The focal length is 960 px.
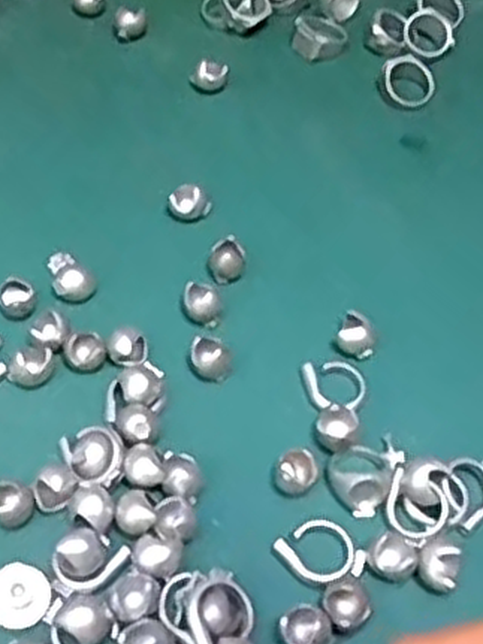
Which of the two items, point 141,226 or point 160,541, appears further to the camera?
point 141,226

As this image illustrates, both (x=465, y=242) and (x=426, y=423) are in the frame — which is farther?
(x=465, y=242)

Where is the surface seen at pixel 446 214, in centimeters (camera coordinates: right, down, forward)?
(9.3, -4.9, 43.8)

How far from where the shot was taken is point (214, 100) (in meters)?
0.482

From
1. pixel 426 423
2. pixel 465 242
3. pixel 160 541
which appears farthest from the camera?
pixel 465 242

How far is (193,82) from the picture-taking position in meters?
0.481

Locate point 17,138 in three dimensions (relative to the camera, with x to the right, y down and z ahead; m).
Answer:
(-0.109, -0.090, 0.458)

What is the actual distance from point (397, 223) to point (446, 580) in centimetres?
16.6

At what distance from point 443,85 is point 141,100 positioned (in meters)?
0.155

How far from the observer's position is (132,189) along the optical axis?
0.448 meters

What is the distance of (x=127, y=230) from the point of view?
42.9 centimetres

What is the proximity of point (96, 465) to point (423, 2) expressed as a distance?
32.3 centimetres

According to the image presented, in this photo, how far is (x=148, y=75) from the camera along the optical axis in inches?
19.39

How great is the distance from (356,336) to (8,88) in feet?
0.740

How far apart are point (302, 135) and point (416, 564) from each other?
226 millimetres

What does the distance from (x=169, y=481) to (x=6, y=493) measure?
2.31 inches

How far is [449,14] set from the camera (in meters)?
0.520

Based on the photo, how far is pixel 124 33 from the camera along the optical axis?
0.497m

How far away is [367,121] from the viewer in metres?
0.478

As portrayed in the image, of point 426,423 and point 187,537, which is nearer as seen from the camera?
point 187,537

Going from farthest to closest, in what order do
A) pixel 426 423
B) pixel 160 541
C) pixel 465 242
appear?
pixel 465 242
pixel 426 423
pixel 160 541

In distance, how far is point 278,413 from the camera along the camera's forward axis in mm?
377

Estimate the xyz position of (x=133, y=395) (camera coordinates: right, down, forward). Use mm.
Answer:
(-41, 28, 367)
